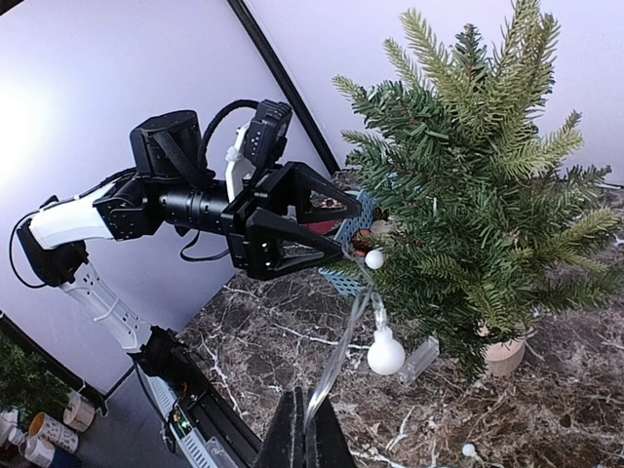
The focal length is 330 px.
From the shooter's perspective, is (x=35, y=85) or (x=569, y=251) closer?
(x=569, y=251)

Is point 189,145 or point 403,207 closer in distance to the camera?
point 403,207

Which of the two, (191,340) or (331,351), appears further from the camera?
(191,340)

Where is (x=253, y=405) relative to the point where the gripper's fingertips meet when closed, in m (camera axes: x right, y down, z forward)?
(-0.088, 0.245, 0.434)

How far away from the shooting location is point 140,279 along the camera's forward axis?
0.78m

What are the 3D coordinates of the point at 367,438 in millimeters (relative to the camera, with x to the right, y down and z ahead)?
(87, 278, 393)

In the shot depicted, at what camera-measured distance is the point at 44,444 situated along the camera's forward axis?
501 mm

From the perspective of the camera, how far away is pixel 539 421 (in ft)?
0.94

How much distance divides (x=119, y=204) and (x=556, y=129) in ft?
2.44

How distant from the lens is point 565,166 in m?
0.54

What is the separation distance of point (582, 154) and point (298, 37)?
751mm

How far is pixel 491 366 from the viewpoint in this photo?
0.35 metres

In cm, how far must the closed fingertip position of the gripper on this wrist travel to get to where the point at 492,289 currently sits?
16.3

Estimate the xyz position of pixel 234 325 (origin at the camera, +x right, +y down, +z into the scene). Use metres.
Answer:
(-0.155, 0.204, 0.725)

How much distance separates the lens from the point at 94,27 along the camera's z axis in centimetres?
59.5

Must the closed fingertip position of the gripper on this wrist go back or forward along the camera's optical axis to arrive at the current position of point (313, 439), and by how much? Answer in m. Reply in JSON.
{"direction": "back", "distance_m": 0.022}

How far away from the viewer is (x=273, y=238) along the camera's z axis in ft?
0.88

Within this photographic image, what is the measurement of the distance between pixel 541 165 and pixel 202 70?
861 mm

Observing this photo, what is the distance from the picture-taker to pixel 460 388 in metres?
0.38

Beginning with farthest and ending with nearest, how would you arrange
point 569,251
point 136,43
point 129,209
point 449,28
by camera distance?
point 136,43
point 449,28
point 129,209
point 569,251

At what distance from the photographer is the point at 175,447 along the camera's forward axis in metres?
0.51

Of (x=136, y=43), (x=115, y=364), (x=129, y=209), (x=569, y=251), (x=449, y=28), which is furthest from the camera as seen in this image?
(x=115, y=364)

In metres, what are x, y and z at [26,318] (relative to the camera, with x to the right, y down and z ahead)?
(-0.668, 0.202, 0.598)

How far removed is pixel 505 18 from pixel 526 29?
0.48 metres

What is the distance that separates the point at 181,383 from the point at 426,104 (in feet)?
2.22

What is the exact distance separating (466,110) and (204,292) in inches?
32.89

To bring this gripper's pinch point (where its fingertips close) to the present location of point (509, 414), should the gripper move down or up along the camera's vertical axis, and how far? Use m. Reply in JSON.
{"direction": "down", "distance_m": 0.171}
